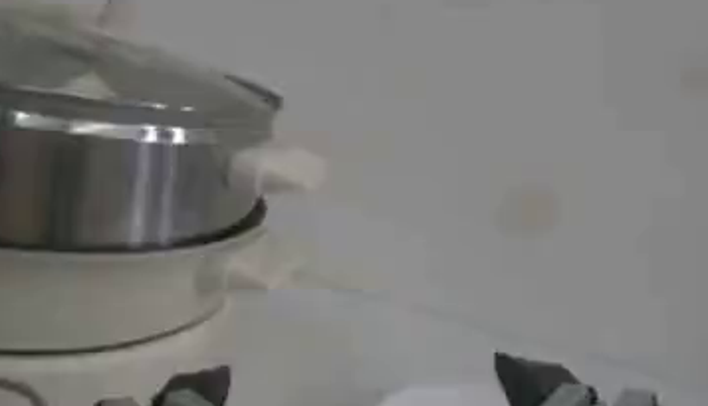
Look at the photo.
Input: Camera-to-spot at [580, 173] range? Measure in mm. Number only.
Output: 690
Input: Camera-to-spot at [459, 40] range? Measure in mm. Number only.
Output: 677
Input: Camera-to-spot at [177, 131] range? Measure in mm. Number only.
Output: 314
